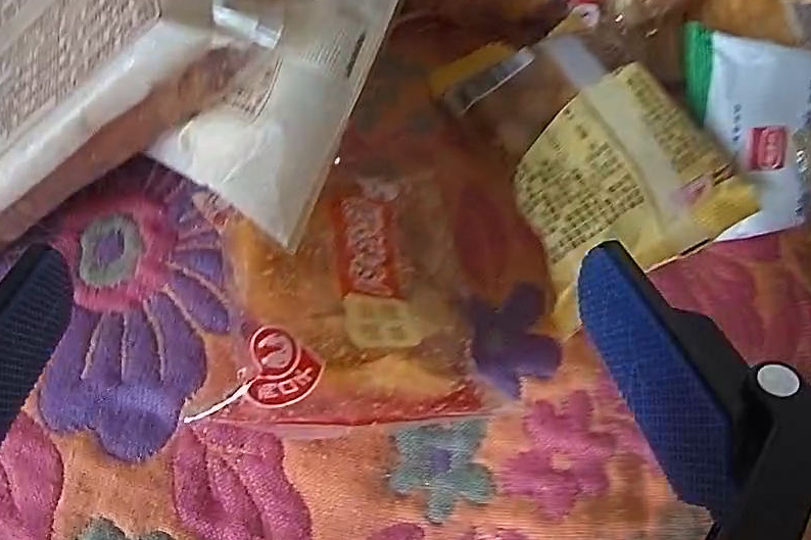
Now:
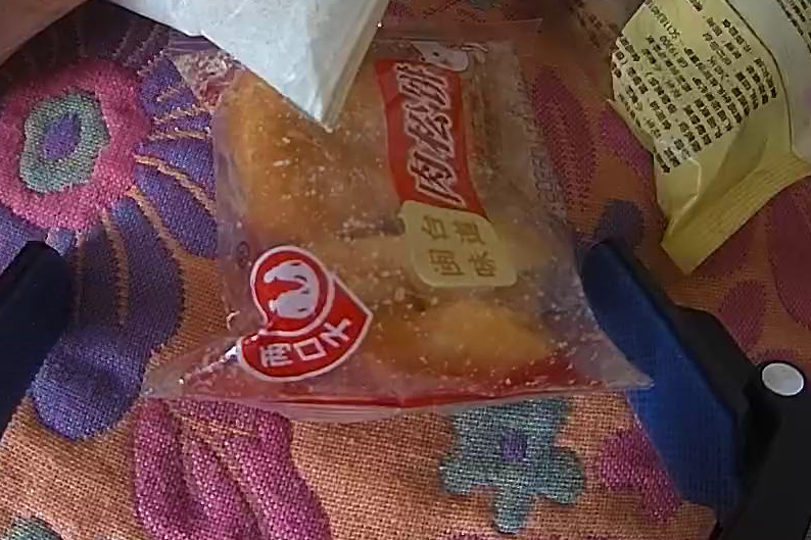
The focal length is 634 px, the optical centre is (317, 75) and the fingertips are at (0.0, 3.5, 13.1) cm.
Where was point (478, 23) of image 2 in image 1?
[418, 149]
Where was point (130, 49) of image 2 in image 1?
[156, 181]
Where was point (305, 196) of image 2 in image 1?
[283, 292]
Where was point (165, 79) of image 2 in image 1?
[185, 205]
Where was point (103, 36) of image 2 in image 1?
[136, 173]
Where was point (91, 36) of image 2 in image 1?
[127, 173]
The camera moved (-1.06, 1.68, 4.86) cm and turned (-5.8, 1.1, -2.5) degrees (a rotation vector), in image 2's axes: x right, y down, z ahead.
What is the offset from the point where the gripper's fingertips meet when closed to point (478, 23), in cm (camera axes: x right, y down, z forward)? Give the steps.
Match in image 1: (418, 149)
Lens distortion: small
Corrected for the turn = (418, 149) rotated by (5.8, -1.1, 2.5) degrees = (403, 88)
Parallax in x = 403 − 478 = -75 px
Pixels from centre = 403 − 317 = 86 px
Depth = (focal length × move right − pixels from centre × move ahead) ÷ parallax = (634 × (-1.06) − 86 × 4.86) ÷ (-75) = (-672.04 − 417.96) ÷ (-75) = -1090 ÷ (-75) = 14.5 cm
Right of the camera = (x − centre x) × depth ÷ focal length = (478 − 317) × 14.5 ÷ 634 = 3.7 cm
Down from the camera = (y − centre y) × depth ÷ focal length = (23 − 75) × 14.5 ÷ 634 = -1.2 cm
From the fingertips = (right, down, depth) − fingertips = (3.7, -1.2, 14.5) − (0.0, 3.5, 13.1) = (3.7, -4.7, 1.4) cm
Would the fingertips close on that exact spot? no
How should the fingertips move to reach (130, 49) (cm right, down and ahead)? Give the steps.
Match in image 1: (156, 181)
Lens distortion: too large to triangulate
Depth by eye ≈ 14.1 cm
Right of the camera = (x − centre x) × depth ÷ focal length = (130 − 317) × 14.1 ÷ 634 = -4.2 cm
Down from the camera = (y − centre y) × depth ÷ focal length = (49 − 75) × 14.1 ÷ 634 = -0.6 cm
From the fingertips = (right, down, depth) − fingertips = (-4.2, -0.6, 14.1) − (0.0, 3.5, 13.1) = (-4.2, -4.1, 1.0) cm
Would the fingertips close on that exact spot? no
